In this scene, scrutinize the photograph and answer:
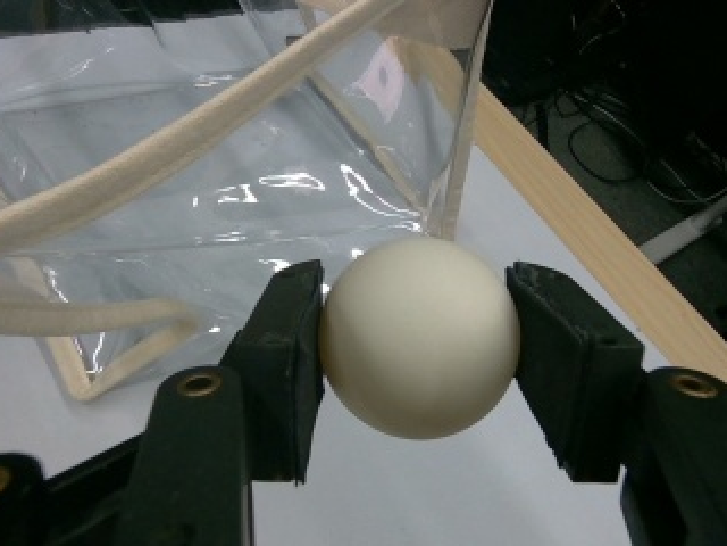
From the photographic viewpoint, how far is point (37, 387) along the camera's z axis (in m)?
0.238

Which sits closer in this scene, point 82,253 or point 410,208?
point 82,253

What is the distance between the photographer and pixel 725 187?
5.010 ft

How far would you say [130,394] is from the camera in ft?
0.811

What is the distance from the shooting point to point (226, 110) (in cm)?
11.9

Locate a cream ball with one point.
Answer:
(419, 335)

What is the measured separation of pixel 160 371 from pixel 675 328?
0.387 m

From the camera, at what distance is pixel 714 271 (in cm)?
139.8

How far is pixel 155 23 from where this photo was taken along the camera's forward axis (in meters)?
0.391

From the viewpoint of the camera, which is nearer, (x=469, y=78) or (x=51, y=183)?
(x=469, y=78)

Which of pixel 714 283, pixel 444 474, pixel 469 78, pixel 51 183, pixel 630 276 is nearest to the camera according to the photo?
pixel 469 78

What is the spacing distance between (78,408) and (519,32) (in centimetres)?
155.5

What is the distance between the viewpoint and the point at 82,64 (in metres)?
0.351

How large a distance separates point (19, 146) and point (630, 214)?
152.5 cm

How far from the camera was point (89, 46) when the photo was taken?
0.361 m

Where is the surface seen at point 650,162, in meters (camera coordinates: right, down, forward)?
(0.920, -0.353, 1.548)

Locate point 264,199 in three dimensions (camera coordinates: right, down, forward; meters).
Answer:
(-0.066, -0.050, 0.333)

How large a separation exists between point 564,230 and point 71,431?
1.243 feet
